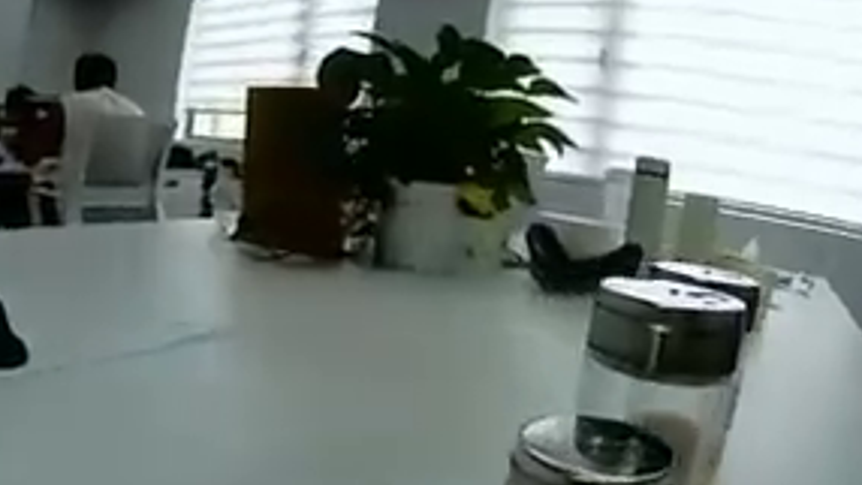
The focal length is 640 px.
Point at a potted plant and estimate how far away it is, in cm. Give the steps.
Location: (444, 128)
Edges: (341, 160), (569, 135)
Size in the image = √((569 - 341)² + (160 - 135)²) = 229 px
Actual size ≈ 33.5 cm
Distance from the camera = focal length × actual size / size in the image = 640 × 33.5 / 229 = 93.6 cm
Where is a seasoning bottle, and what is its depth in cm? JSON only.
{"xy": [592, 480], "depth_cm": 14.2}
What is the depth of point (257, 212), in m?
0.93
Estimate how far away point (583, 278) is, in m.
0.86
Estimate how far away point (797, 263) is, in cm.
208.0
